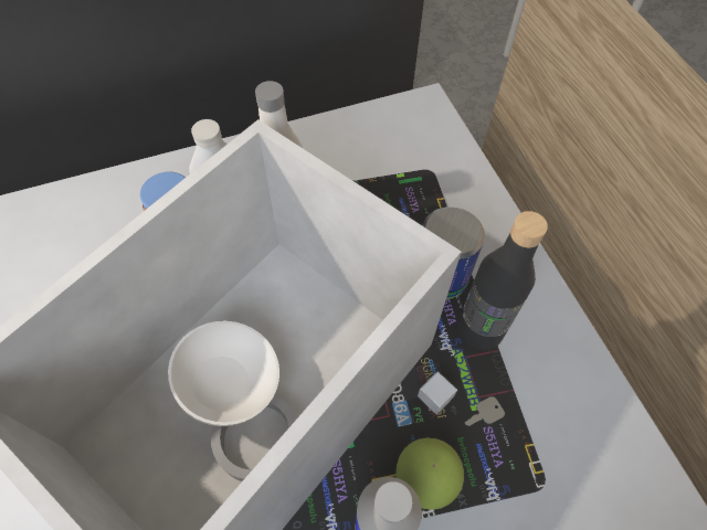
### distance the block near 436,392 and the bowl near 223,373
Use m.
~0.245 meters

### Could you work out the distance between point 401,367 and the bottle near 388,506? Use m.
~0.192 meters

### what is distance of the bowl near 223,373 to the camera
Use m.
~0.662 meters

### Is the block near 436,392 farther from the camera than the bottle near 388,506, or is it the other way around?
the block

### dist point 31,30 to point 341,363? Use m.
~0.603 meters

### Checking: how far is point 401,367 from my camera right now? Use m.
~0.635 meters

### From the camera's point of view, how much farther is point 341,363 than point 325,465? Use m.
~0.104 meters

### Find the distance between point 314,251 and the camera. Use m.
~0.727 meters

